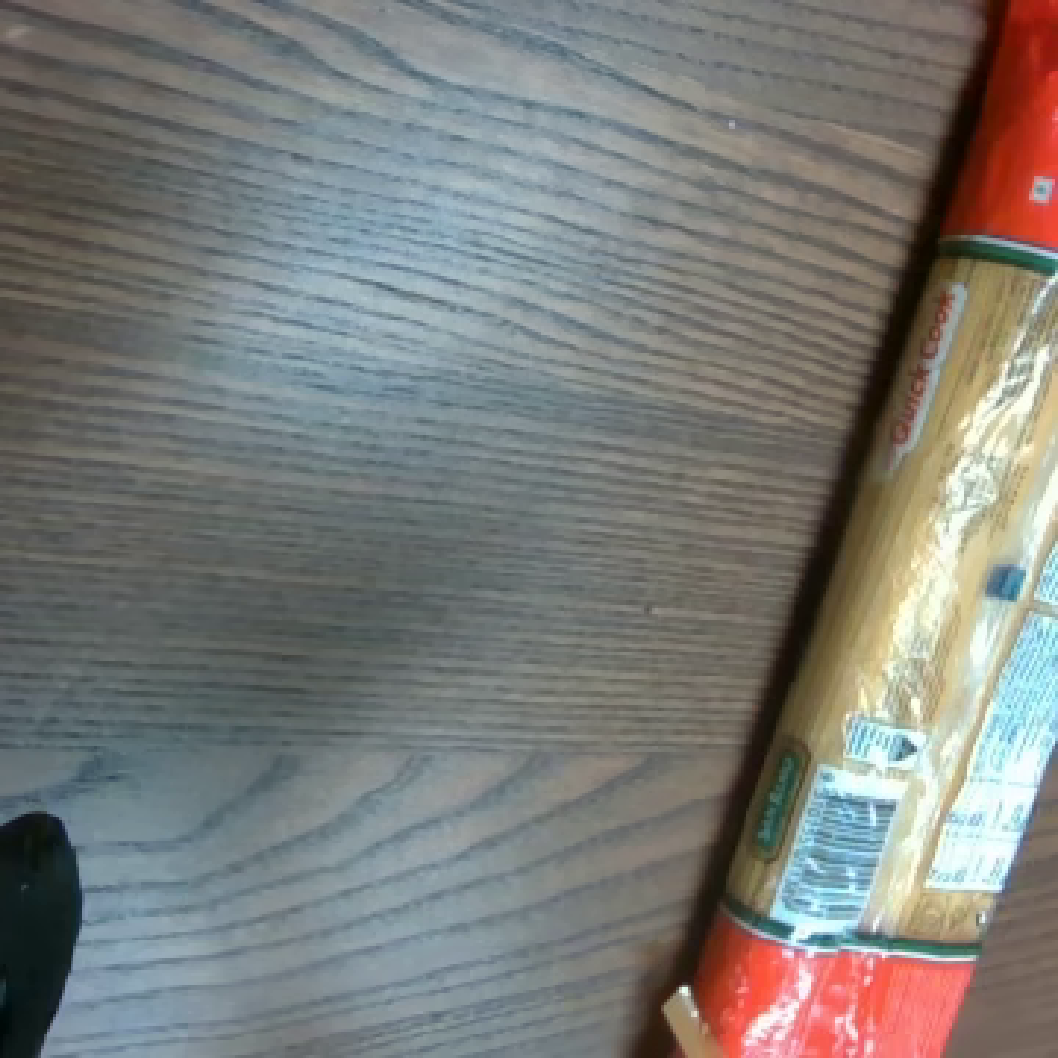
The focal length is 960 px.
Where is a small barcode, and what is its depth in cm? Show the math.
Position in the image: (847, 818)
Opposite edges: (813, 926), (861, 777)
Apparent size = sqrt((861 - 813)^2 + (926 - 777)^2) = 157 px
True size ≈ 4.2 cm
Depth = focal length * true size / apparent size = 960 * 4.2 / 157 = 25.7 cm
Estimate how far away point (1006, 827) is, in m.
0.264
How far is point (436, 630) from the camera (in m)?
0.223
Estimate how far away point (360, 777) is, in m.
0.224
